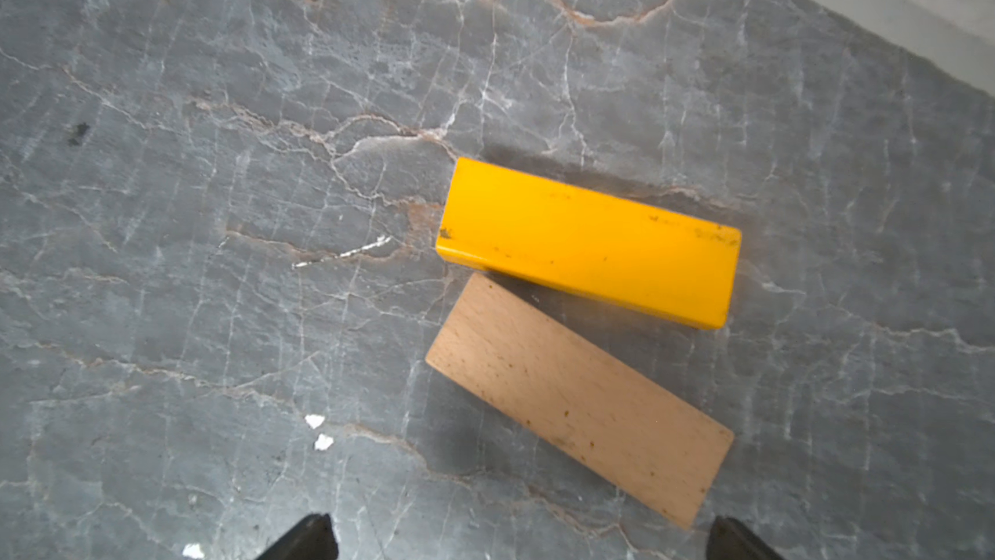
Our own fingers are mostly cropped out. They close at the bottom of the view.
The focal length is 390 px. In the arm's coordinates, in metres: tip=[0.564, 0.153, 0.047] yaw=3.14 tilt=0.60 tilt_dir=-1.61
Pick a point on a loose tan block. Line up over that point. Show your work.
Loose tan block: at (577, 397)
Going straight down, the gripper lands at: (527, 495)
Offset right in the picture: about 0.014 m
Offset up in the picture: about 0.030 m
Picture right, in the arm's axes = (cos(yaw), sin(yaw)) = (cos(3.14), sin(3.14)) = (-1.000, 0.002)
Picture up, in the arm's axes = (-sin(yaw), cos(yaw)) = (-0.002, -1.000)
Move = offset right * picture right + offset up * picture up = 0.014 * (-1.000, 0.002) + 0.030 * (-0.002, -1.000) = (-0.014, -0.030) m
Goal = tip + move = (0.564, 0.153) + (-0.014, -0.030) = (0.550, 0.123) m
Distance to move = sqrt((-0.014)^2 + (-0.030)^2) = 0.033 m
Lined up to begin with (within 0.02 m)? 0.033 >= 0.02, so no
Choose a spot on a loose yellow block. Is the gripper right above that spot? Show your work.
Loose yellow block: at (587, 241)
Going straight down, the gripper lands at: (527, 495)
Offset right in the picture: about 0.017 m
Offset up in the picture: about 0.073 m
Picture right, in the arm's axes = (cos(yaw), sin(yaw)) = (cos(3.14), sin(3.14)) = (-1.000, 0.002)
Picture up, in the arm's axes = (-sin(yaw), cos(yaw)) = (-0.002, -1.000)
Move = offset right * picture right + offset up * picture up = 0.017 * (-1.000, 0.002) + 0.073 * (-0.002, -1.000) = (-0.017, -0.073) m
Goal = tip + move = (0.564, 0.153) + (-0.017, -0.073) = (0.547, 0.080) m
Distance to move = sqrt((-0.017)^2 + (-0.073)^2) = 0.075 m
Lined up (within 0.02 m)? 0.075 >= 0.02, so no
